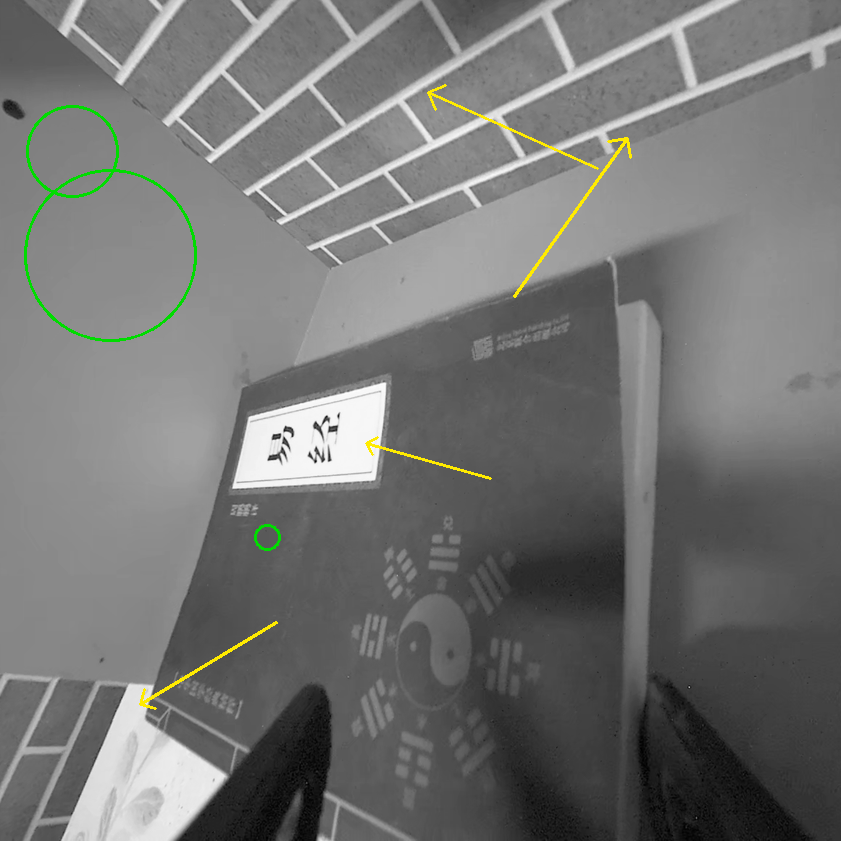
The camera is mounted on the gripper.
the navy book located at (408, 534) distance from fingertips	5.0cm.
